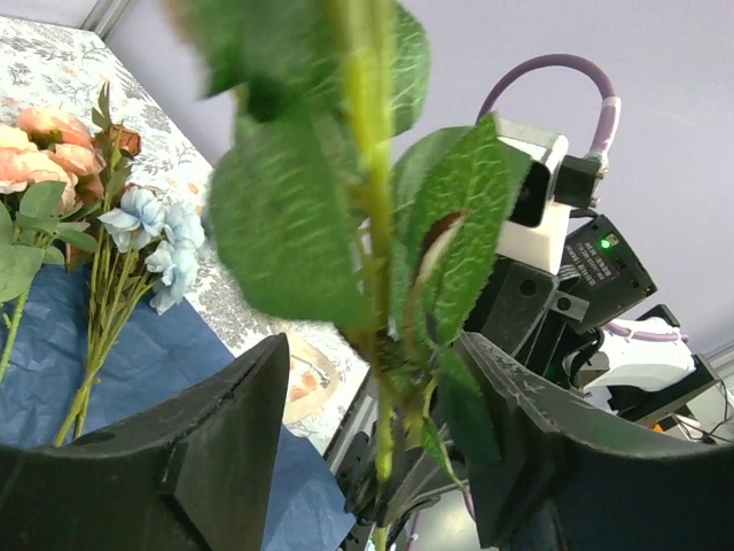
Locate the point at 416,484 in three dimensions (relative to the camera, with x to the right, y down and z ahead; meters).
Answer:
(0.020, 0.082, 0.191)

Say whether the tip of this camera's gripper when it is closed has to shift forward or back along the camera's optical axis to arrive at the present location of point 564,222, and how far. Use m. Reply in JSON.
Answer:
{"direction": "forward", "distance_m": 0.088}

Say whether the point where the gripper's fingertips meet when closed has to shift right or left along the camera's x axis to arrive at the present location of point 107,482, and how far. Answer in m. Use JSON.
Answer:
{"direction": "left", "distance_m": 0.029}

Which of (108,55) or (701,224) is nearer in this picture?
(701,224)

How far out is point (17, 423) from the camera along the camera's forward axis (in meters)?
0.383

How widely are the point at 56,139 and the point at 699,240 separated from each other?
2.695ft

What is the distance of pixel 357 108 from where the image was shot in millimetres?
87

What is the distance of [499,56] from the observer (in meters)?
0.679

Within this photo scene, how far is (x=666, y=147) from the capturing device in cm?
66.0

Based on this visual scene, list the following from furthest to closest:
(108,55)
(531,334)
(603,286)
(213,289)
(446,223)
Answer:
(108,55), (213,289), (603,286), (531,334), (446,223)

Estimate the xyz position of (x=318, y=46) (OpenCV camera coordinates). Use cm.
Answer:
(-0.8, -3.8, 8.3)

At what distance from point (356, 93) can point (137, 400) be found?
0.460 metres

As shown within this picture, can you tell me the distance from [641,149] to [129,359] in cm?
68.9

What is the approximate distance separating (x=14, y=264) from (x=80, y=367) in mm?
104

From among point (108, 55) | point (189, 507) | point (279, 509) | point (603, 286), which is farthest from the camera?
point (108, 55)

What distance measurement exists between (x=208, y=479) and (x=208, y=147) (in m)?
0.826

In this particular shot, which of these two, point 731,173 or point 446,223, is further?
point 731,173

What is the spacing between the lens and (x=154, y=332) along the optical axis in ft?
1.742

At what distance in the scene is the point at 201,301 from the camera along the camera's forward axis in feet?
2.020

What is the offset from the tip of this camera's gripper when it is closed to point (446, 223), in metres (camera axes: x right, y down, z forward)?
(0.015, -0.032, -0.042)

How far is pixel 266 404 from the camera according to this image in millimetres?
120

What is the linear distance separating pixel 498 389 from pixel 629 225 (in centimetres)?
70.5

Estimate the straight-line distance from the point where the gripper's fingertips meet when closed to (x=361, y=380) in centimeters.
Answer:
64.7

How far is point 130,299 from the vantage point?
1.610 ft

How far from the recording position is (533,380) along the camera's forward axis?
0.101m

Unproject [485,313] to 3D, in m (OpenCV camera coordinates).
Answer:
(0.053, 0.017, 0.216)

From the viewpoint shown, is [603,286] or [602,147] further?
[603,286]
